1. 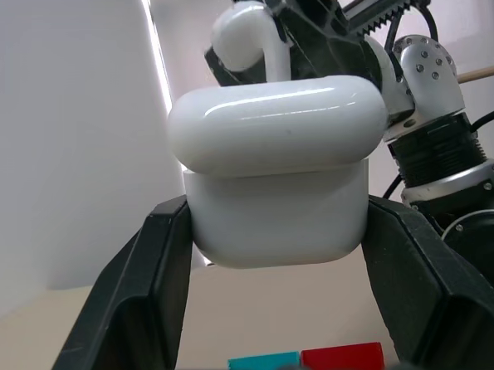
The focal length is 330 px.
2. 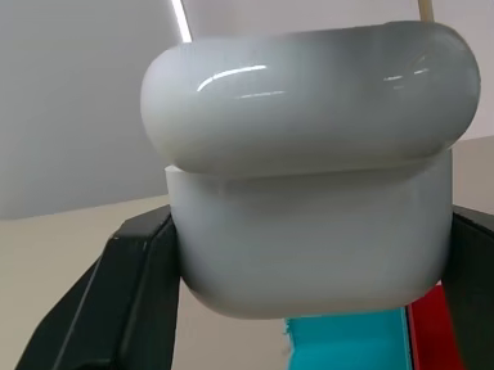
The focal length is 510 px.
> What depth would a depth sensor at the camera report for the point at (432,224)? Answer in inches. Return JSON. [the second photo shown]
{"result_in": 3.3}
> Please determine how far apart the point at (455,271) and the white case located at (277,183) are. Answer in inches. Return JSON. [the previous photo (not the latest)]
{"result_in": 1.6}
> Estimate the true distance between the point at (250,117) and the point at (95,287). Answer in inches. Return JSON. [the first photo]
{"result_in": 1.8}
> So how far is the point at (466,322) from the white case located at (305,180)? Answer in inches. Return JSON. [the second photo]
{"result_in": 1.4}
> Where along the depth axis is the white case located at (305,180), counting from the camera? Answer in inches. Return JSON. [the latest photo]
{"result_in": 3.2}
